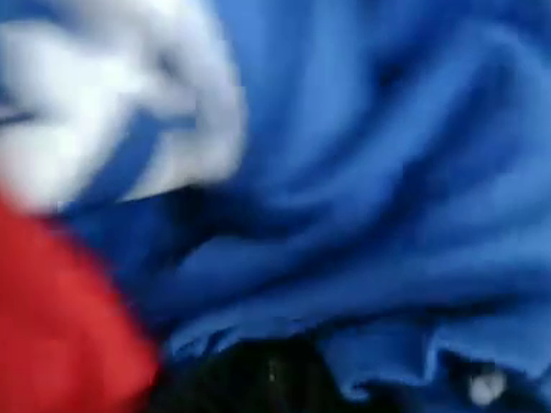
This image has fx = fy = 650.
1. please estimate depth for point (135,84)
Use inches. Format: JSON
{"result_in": 3.8}
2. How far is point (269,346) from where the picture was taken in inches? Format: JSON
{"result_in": 4.6}
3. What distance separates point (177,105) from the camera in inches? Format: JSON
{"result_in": 3.9}
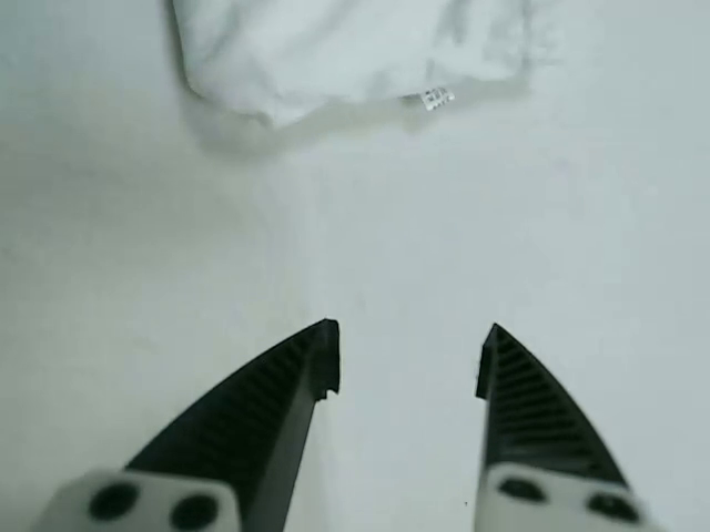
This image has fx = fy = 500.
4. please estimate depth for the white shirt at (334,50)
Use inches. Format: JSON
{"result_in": 7.5}
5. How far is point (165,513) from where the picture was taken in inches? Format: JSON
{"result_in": 2.8}
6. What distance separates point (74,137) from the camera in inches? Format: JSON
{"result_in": 8.6}
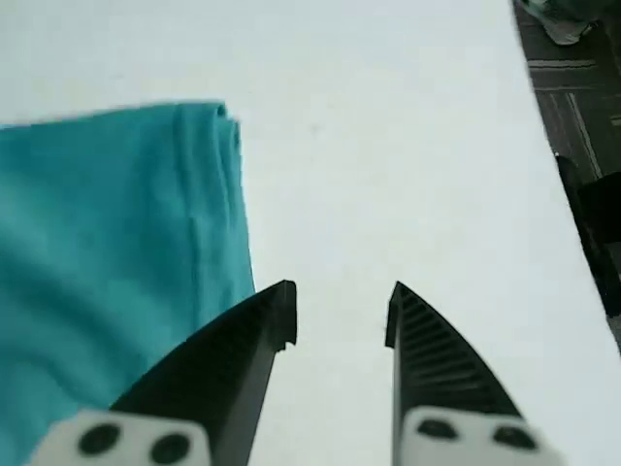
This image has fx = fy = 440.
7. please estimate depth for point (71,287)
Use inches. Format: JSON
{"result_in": 7.5}
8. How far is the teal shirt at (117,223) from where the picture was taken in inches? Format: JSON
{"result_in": 7.8}
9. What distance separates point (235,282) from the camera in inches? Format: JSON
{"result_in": 7.9}
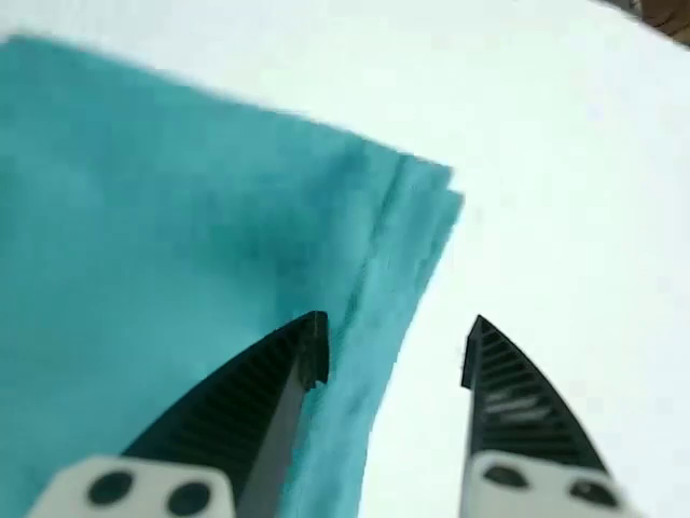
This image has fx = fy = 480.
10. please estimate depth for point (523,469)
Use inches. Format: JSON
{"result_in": 3.0}
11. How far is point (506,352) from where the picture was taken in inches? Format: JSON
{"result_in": 4.5}
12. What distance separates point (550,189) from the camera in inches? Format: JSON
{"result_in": 10.6}
